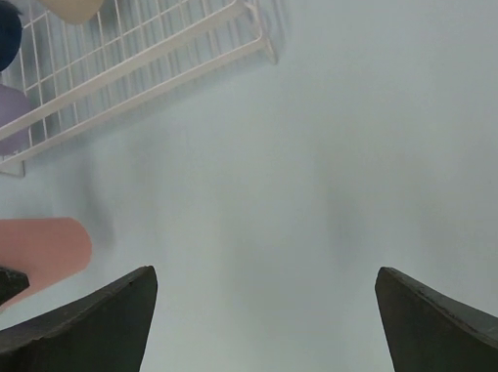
**gap between jaw tips and the ribbed beige mug located at 75,11? No need to be exact. Tell me briefly.**
About 44 cm.

